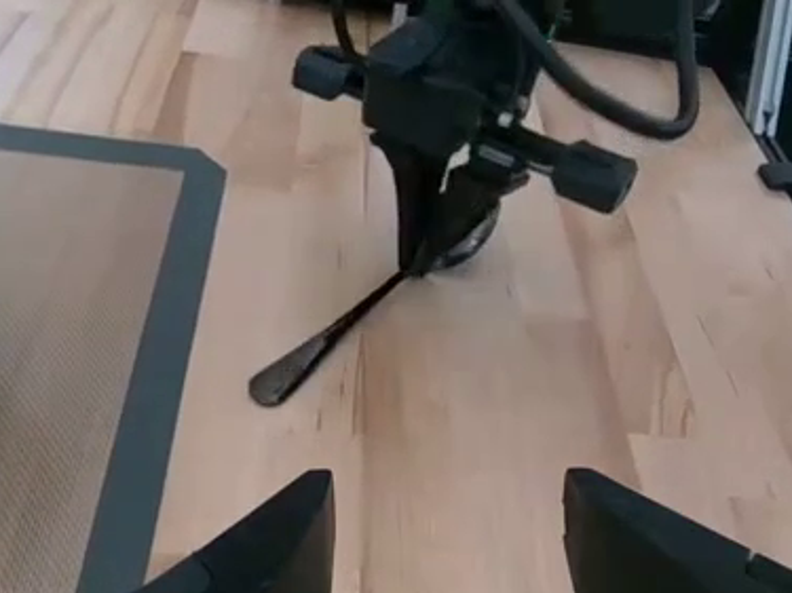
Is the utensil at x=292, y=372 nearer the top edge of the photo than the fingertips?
yes
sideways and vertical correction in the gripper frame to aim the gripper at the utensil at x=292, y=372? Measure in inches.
left by 2.4 in; down by 2.2 in
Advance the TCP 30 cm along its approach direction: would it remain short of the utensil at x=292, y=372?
no
